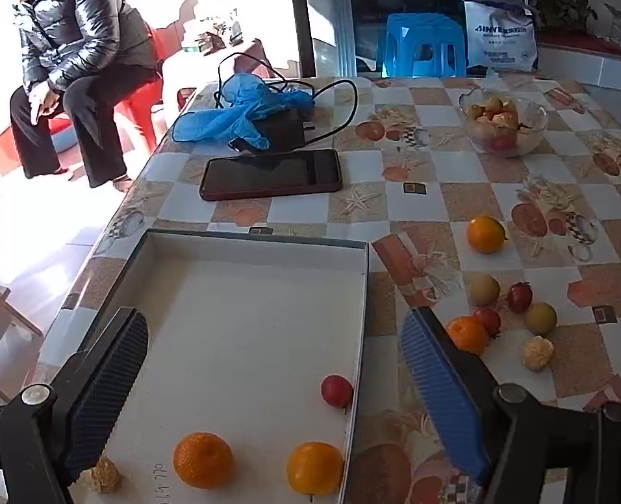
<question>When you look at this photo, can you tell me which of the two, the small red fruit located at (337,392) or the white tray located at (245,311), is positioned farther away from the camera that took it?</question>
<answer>the white tray</answer>
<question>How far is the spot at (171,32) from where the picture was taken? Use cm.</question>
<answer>141.6 cm</answer>
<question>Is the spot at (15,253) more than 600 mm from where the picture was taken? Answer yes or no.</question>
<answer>yes</answer>
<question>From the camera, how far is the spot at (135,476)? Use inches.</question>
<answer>8.9 in</answer>
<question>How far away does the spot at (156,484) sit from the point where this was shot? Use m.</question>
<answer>0.224 m</answer>
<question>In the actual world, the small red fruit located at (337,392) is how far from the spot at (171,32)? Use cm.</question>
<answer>164.8 cm</answer>
